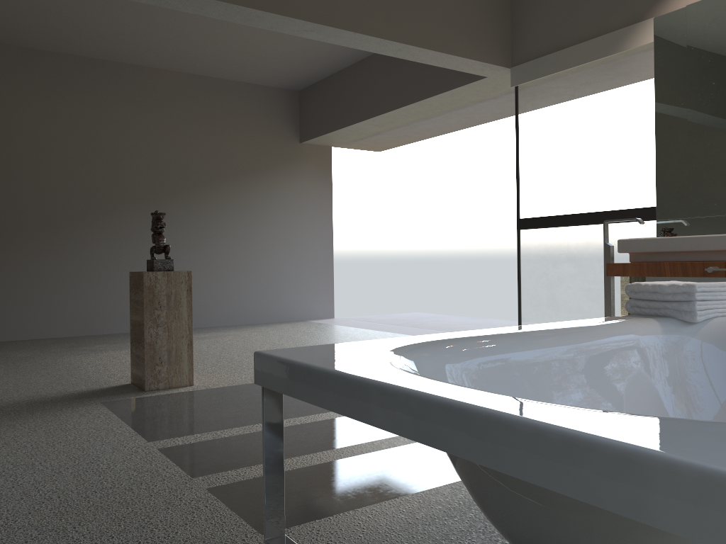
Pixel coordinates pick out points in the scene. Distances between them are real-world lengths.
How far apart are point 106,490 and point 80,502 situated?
0.11m

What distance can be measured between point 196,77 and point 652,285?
6.32 meters

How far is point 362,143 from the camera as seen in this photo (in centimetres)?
826

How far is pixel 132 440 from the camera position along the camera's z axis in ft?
8.58

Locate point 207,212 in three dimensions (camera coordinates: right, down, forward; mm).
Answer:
(-1857, -631, 7502)

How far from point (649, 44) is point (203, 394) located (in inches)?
342

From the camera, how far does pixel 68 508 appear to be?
1.89m

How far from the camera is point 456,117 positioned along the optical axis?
6854 millimetres

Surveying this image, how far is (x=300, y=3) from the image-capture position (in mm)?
4078

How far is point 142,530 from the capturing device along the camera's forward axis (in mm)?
1726

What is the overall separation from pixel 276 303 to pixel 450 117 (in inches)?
124

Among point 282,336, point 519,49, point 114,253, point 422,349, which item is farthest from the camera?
point 114,253

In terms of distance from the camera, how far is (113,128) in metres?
6.91

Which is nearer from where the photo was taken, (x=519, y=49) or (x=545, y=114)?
(x=519, y=49)

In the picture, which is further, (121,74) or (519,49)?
(121,74)

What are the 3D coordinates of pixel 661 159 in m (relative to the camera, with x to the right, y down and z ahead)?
(1.95, -0.70, 4.09)

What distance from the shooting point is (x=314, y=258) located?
8319mm

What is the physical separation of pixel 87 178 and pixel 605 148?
18.7 feet

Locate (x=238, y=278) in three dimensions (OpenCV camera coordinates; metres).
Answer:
(-1.53, 0.15, 7.72)

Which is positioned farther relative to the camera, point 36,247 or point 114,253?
point 114,253

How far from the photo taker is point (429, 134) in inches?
305

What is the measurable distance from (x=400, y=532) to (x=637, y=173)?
593 cm

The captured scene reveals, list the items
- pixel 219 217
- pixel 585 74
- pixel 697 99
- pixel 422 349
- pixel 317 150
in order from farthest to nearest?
1. pixel 585 74
2. pixel 317 150
3. pixel 219 217
4. pixel 697 99
5. pixel 422 349
